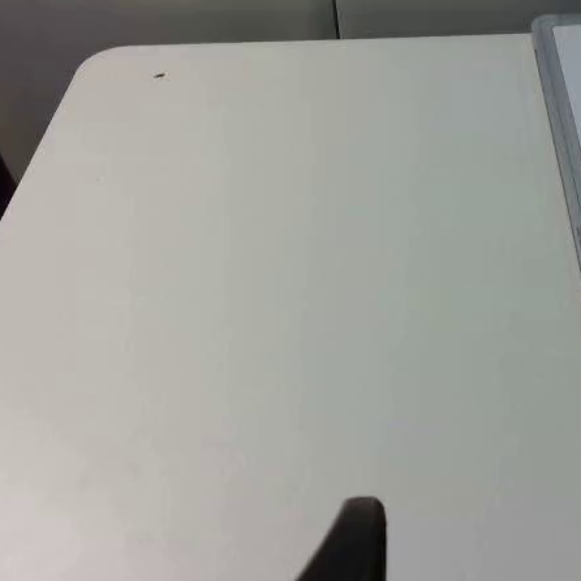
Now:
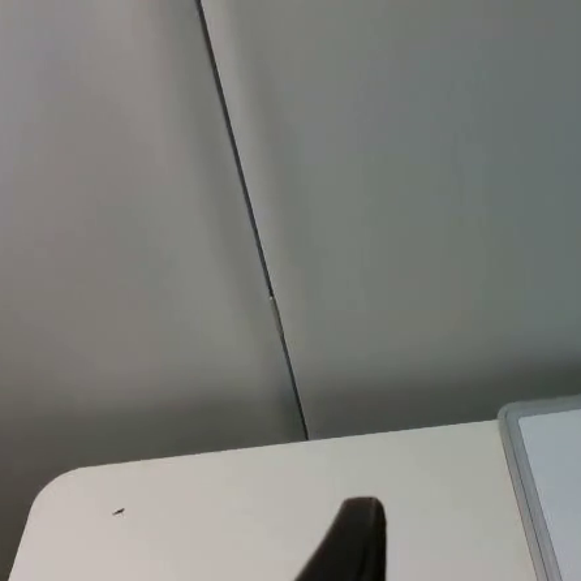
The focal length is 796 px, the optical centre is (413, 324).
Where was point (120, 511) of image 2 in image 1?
[161, 75]
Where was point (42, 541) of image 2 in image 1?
[87, 93]
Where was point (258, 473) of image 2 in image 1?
[293, 60]
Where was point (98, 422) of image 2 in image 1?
[142, 20]
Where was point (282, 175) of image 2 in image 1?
out of view
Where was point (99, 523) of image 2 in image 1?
[141, 84]
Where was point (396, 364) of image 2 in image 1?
out of view
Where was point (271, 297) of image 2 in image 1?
out of view
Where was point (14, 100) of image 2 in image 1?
out of view
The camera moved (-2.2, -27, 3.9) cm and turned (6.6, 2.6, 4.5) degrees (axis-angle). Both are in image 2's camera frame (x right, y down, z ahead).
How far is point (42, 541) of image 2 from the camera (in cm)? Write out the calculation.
In image 1: (87, 93)
Lens distortion: small
With the camera's turn undone = (87, 93) rotated by (-6.6, -2.6, -4.5) degrees = (39, 213)
Parallax in y = 213 - 541 = -328 px
Pixels from centre = 213 - 324 = -111 px
Depth = (focal length * move down - pixels from centre * move ahead) / parallax = (796 * (-27) - (-111) * 3.9) / (-328) = (-21492 - (-432.9)) / (-328) = -21059.1 / (-328) = 64.2 cm
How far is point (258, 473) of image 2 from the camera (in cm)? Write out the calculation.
In image 1: (293, 60)
Lens distortion: small
With the camera's turn undone = (293, 60) rotated by (-6.6, -2.6, -4.5) degrees = (244, 168)
Parallax in y = 168 - 473 = -305 px
Pixels from centre = 168 - 324 = -156 px
Depth = (focal length * move down - pixels from centre * move ahead) / parallax = (796 * (-27) - (-156) * 3.9) / (-305) = (-21492 - (-608.4)) / (-305) = -20883.6 / (-305) = 68.5 cm
